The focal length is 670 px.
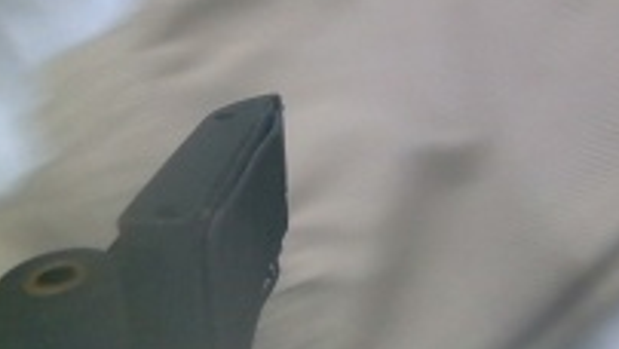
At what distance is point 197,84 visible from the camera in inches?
8.43

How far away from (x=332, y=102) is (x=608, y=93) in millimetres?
78

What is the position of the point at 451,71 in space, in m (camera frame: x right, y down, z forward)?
(0.041, -0.030, 0.188)

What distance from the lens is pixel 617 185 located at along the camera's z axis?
0.158 meters

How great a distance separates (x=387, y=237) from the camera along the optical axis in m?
0.169

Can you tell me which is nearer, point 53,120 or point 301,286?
point 301,286

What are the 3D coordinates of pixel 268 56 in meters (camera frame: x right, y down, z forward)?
(-0.012, -0.037, 0.212)

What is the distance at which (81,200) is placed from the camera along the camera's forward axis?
0.204m

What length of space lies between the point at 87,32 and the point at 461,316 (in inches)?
6.42

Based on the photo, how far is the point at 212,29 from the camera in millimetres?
226

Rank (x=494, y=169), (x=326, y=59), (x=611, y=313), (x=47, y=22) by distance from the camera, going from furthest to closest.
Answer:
1. (x=47, y=22)
2. (x=326, y=59)
3. (x=494, y=169)
4. (x=611, y=313)

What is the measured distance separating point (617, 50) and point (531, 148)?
4.1 centimetres

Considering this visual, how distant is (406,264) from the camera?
0.164 m

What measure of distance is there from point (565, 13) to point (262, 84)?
9.4 centimetres

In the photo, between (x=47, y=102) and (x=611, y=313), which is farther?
(x=47, y=102)

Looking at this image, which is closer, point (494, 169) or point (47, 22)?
point (494, 169)

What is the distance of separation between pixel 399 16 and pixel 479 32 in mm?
27

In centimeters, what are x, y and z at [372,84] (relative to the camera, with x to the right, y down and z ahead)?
(1.9, -2.7, 19.5)

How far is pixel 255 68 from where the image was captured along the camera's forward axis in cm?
21.1

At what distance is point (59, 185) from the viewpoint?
0.209 m

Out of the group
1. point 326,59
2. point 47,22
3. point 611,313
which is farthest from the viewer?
point 47,22

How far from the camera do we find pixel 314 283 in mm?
170

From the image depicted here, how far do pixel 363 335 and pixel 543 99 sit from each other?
78mm
